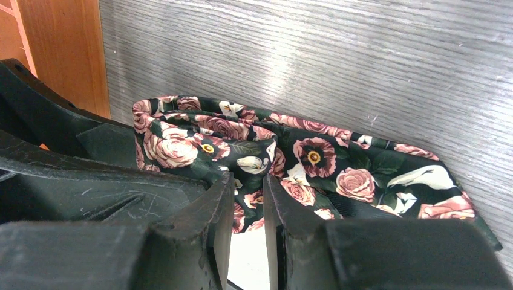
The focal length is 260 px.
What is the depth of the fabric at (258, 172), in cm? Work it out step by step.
True size: about 17.7 cm
Opposite edges: (136, 146), (484, 221)
Size in pixels = sqrt((484 - 136)^2 + (221 - 146)^2) = 356 px
Depth = focal length * true size / size in pixels = 260 * 17.7 / 356 = 12.9 cm
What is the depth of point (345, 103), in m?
0.13
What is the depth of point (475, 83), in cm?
9.9
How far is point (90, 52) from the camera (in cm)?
19.0
